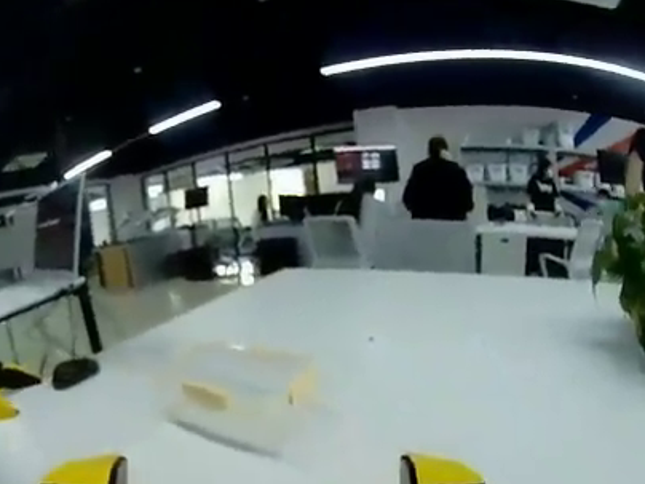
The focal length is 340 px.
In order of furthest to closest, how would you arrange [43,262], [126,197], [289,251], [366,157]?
[126,197], [289,251], [366,157], [43,262]

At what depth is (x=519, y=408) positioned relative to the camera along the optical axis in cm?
34.4

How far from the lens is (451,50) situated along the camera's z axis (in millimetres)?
3559

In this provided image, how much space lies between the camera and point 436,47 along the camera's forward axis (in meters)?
3.741

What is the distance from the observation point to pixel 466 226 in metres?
1.399

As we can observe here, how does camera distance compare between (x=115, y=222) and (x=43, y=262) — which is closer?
(x=43, y=262)

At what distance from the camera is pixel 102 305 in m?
3.632

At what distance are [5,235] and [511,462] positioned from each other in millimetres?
6090

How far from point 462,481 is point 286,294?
0.889 meters

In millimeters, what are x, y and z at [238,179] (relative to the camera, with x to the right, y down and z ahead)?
(-1391, -1090, 5619)

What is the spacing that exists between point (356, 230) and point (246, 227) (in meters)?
3.413

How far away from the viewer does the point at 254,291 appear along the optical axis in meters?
1.021

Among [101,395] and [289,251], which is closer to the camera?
[101,395]

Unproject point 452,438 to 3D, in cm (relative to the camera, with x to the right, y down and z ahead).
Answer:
(15.5, 20.5, 31.0)

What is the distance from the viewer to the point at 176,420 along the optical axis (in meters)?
0.354

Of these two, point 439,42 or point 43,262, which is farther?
point 439,42

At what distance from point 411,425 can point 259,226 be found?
4.818 m

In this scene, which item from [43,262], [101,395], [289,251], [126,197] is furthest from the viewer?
[126,197]

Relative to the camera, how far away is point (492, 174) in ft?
16.740

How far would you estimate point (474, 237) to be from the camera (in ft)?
4.543

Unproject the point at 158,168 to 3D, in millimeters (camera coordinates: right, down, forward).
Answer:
(-2879, -1432, 5555)

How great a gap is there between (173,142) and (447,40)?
15.596 ft

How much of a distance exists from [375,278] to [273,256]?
3.803 metres
